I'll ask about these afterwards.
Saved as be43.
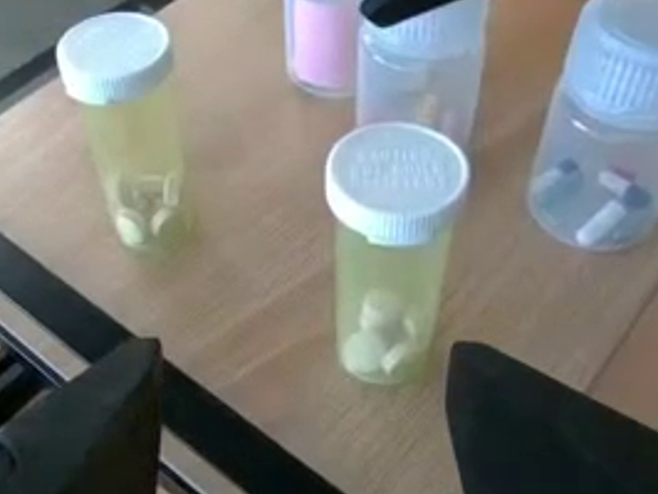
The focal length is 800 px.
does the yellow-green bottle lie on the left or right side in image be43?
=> left
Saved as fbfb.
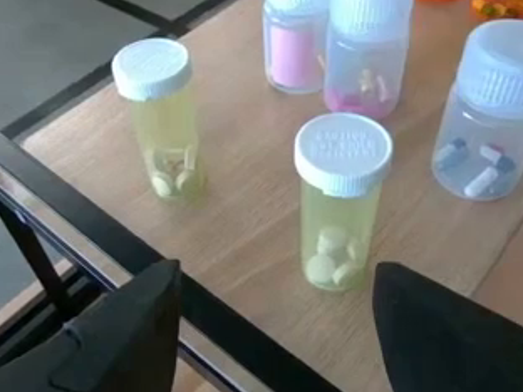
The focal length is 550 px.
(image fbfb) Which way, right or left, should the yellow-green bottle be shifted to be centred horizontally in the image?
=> right
